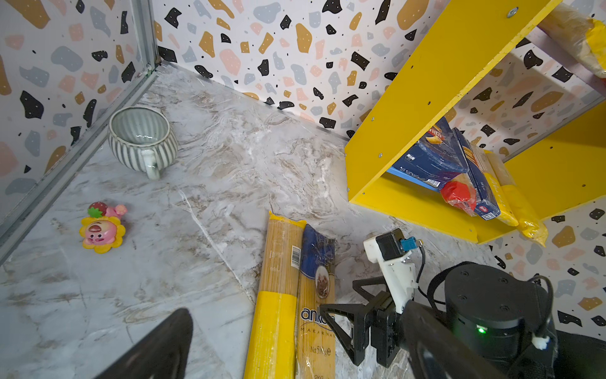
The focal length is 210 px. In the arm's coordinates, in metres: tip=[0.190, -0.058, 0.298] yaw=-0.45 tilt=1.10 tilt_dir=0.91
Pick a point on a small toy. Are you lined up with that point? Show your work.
Small toy: pixel (102, 231)
Where the gripper would land if lowered vertically: (222, 347)
Gap right in the picture ~ -0.194 m
Gap up in the picture ~ 0.131 m
Picture right, in the arm's axes = (cos(yaw), sin(yaw)) = (cos(-0.45), sin(-0.45)) = (0.900, -0.435)
Picture up, in the arm's axes = (-sin(yaw), cos(yaw)) = (0.435, 0.900)
Move = gap right * picture right + gap up * picture up = -0.194 * (0.900, -0.435) + 0.131 * (0.435, 0.900) = (-0.118, 0.202) m
Target = tip + move = (0.190, -0.058) + (-0.118, 0.202) = (0.072, 0.144) m
Length of the move = sqrt((-0.118)**2 + 0.202**2) = 0.234 m
Lined up (within 0.02 m)? 0.234 >= 0.02, so no
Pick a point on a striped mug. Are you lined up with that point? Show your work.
Striped mug: pixel (144, 146)
Where the gripper would land if lowered vertically: (222, 347)
Gap right in the picture ~ -0.176 m
Gap up in the picture ~ 0.252 m
Picture right, in the arm's axes = (cos(yaw), sin(yaw)) = (cos(-0.45), sin(-0.45)) = (0.900, -0.435)
Picture up, in the arm's axes = (-sin(yaw), cos(yaw)) = (0.435, 0.900)
Move = gap right * picture right + gap up * picture up = -0.176 * (0.900, -0.435) + 0.252 * (0.435, 0.900) = (-0.049, 0.303) m
Target = tip + move = (0.190, -0.058) + (-0.049, 0.303) = (0.141, 0.245) m
Length of the move = sqrt((-0.049)**2 + 0.303**2) = 0.307 m
Lined up (within 0.02 m)? 0.307 >= 0.02, so no
